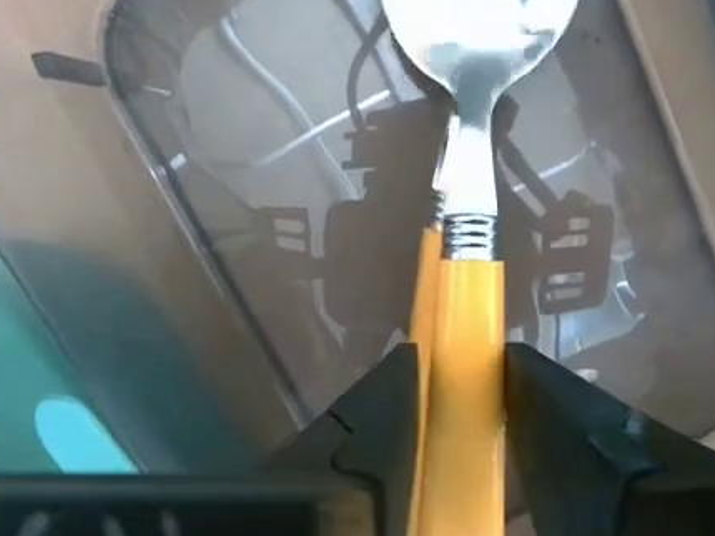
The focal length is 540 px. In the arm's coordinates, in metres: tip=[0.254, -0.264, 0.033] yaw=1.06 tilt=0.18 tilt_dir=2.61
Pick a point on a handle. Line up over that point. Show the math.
Handle: at (461, 508)
Where the gripper would land: (458, 364)
Offset right in the image: about -0.001 m
Offset up in the image: about -0.021 m
Image right, in the arm's axes = (cos(yaw), sin(yaw)) = (cos(1.06), sin(1.06)) = (0.489, 0.872)
Image up, in the arm's axes = (-sin(yaw), cos(yaw)) = (-0.872, 0.489)
Move = offset right * image right + offset up * image up = -0.001 * (0.489, 0.872) + (-0.021) * (-0.872, 0.489) = (0.018, -0.011) m
Target = tip + move = (0.254, -0.264) + (0.018, -0.011) = (0.272, -0.275) m
Length of the move = sqrt(0.018^2 + (-0.011)^2) = 0.021 m
Lined up to begin with (within 0.02 m)? 0.021 >= 0.02, so no
